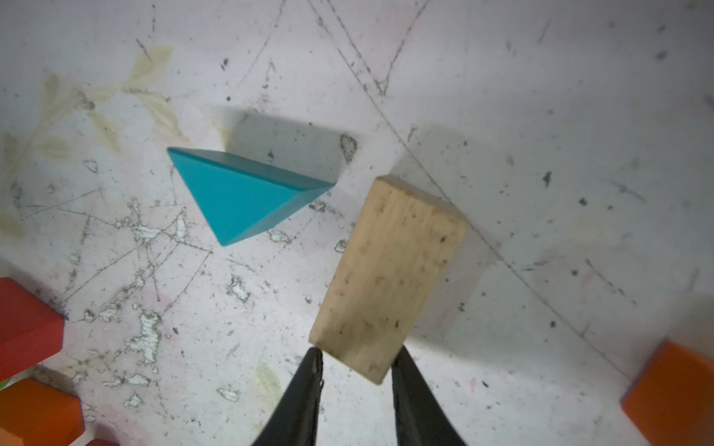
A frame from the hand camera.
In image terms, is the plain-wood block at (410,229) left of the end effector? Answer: no
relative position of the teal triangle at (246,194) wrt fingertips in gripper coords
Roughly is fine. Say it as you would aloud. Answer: left: one inch, then up: two inches, then forward: one inch
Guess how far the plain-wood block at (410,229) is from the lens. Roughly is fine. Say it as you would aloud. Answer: three inches
